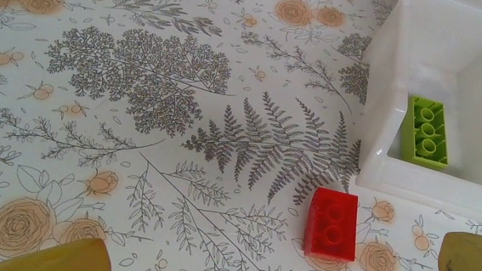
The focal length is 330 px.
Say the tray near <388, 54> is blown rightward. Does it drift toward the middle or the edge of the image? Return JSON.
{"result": "the edge"}
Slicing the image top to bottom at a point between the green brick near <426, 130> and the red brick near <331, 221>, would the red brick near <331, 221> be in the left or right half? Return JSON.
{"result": "left"}
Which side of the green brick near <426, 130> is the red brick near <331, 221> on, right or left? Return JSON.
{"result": "left"}
